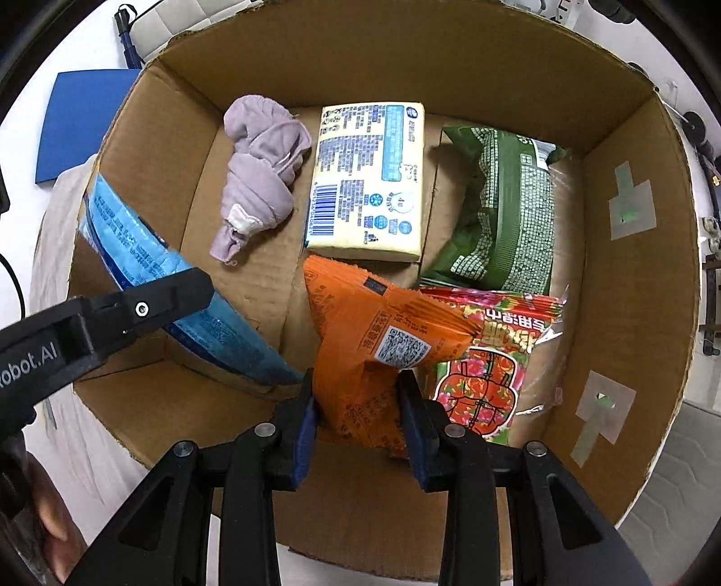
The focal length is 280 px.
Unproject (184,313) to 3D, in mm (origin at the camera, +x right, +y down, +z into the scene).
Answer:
(-68, 3, 93)

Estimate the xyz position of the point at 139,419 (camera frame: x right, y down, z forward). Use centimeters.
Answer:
(-12.1, 6.3, 10.7)

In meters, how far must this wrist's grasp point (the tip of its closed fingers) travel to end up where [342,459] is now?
0.050

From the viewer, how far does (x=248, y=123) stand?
134mm

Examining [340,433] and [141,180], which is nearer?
[340,433]

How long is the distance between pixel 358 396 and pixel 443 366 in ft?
0.170

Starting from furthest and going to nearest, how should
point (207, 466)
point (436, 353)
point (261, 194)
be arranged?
point (261, 194), point (436, 353), point (207, 466)

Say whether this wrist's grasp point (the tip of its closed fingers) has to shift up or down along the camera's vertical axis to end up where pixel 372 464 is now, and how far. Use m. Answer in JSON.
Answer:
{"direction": "down", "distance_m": 0.051}

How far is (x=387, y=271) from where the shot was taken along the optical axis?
6.43 inches

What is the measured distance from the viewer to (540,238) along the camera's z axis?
107 mm

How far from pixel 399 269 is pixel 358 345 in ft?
0.258

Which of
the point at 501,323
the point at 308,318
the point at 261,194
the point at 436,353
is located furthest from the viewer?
the point at 308,318

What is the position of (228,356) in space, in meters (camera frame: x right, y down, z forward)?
(-0.063, 0.025, 0.123)

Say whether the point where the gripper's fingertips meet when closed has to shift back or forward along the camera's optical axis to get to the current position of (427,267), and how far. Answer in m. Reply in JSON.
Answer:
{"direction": "forward", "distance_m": 0.027}

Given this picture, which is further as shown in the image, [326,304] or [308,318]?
[308,318]

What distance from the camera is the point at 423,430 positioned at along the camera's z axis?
3.01 inches

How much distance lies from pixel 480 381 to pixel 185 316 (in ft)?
0.448

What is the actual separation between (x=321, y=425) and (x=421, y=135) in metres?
0.142

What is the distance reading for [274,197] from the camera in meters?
0.147

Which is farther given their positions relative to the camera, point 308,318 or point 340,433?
point 308,318

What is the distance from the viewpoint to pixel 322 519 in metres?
0.088

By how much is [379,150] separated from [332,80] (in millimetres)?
82

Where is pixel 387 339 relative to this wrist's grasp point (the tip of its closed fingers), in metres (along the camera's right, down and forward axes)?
(0.009, -0.025, -0.034)

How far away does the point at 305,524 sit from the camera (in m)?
0.083

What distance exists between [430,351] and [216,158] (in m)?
0.220

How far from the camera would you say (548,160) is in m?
0.110

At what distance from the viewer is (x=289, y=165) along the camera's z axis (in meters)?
0.152
